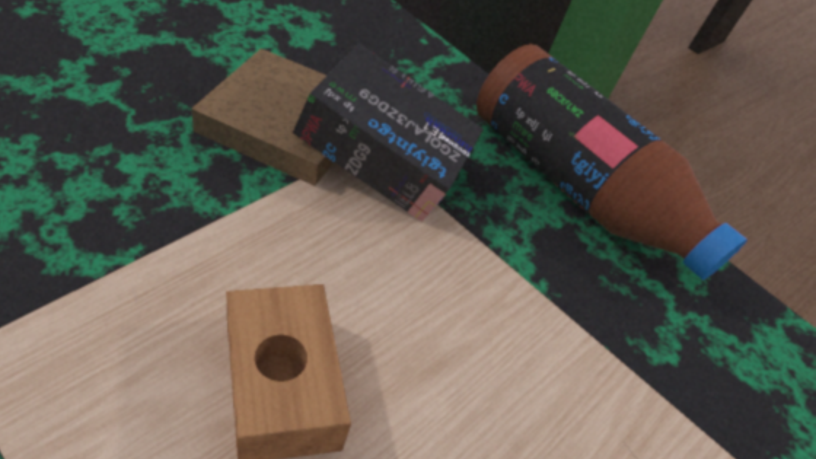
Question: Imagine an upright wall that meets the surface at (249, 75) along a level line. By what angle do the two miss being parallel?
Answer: 90°.

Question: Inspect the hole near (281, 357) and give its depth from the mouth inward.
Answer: 18mm.

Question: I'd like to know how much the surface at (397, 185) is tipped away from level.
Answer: 90°.

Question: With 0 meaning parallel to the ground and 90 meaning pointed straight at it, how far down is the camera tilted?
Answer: 47°.

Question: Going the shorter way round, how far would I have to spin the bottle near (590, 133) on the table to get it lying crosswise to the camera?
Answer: 52°.

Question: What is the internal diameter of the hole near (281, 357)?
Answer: 22mm.

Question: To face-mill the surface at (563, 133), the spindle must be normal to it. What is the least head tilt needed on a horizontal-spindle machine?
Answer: 32°.

